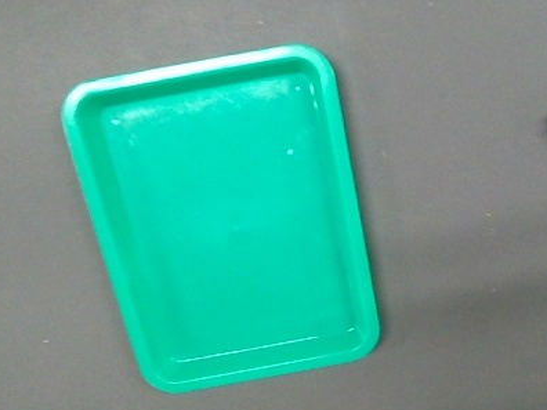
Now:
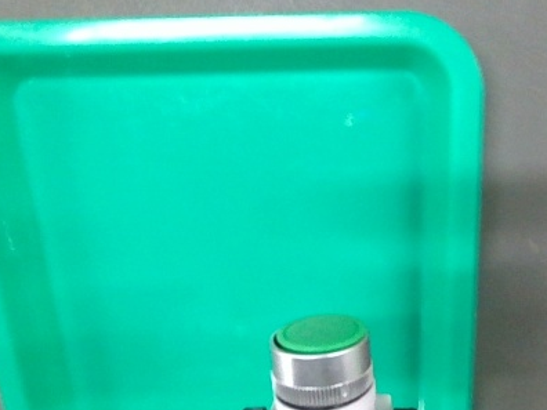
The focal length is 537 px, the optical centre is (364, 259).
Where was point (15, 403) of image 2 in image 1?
[119, 285]
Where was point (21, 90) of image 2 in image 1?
[103, 113]
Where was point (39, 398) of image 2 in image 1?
[130, 282]
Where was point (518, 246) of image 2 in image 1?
[376, 155]
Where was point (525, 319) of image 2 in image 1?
[389, 195]
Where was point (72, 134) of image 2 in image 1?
[132, 132]
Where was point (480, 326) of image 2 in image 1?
[365, 203]
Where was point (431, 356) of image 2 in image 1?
[340, 220]
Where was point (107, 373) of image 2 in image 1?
[164, 267]
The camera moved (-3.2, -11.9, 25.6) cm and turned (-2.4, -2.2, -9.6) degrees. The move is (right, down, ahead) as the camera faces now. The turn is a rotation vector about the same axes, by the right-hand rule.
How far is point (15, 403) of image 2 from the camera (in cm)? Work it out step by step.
Match in image 1: (119, 285)
Lens distortion: small
With the camera's turn undone = (119, 285) rotated by (2.4, 2.2, 9.6) degrees = (144, 224)
Shift in y = 224 - 403 = -179 px
Pixels from centre = 224 - 259 = -35 px
Depth = (focal length × move down - pixels from centre × move ahead) / shift = (537 × (-11.9) - (-35) × 25.6) / (-179) = (-6390.3 - (-896)) / (-179) = -5494.3 / (-179) = 30.7 cm
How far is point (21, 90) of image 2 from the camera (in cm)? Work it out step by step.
Match in image 1: (103, 113)
Lens distortion: small
With the camera's turn undone = (103, 113) rotated by (2.4, 2.2, 9.6) degrees = (154, 51)
Shift in x = 154 - 21 = 133 px
Pixels from centre = 154 - 364 = -210 px
Depth = (focal length × move right - pixels from centre × move ahead) / shift = (537 × (-3.2) - (-210) × 25.6) / 133 = (-1718.4 - (-5376)) / 133 = 3657.6 / 133 = 27.5 cm
